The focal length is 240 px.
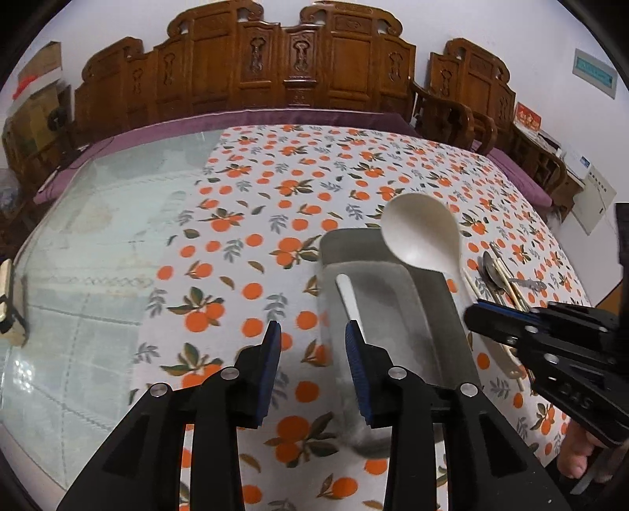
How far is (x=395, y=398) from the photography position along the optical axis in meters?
0.07

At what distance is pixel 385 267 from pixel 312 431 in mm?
196

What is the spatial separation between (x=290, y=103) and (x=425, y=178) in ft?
2.98

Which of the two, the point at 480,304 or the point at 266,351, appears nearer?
the point at 266,351

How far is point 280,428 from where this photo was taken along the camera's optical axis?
171 mm

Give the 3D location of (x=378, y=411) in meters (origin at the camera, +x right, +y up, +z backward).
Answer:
(0.021, -0.047, -0.067)

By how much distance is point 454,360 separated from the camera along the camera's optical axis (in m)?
0.19

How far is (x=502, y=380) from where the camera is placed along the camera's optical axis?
0.20 meters

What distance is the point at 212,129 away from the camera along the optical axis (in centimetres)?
80.0

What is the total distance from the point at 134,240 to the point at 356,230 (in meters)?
0.32

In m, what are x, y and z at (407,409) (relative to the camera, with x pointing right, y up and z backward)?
(0.028, -0.043, -0.061)

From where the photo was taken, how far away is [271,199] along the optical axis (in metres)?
0.35

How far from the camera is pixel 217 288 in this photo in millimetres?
250

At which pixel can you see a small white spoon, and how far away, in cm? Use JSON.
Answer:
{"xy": [348, 298], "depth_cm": 24.3}

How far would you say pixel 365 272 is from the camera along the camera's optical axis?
0.27m

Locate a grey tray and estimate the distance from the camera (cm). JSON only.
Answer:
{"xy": [432, 314], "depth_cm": 23.2}

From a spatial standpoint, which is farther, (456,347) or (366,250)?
(366,250)

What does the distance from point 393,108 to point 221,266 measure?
123.9 centimetres

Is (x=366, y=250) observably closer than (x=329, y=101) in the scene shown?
Yes
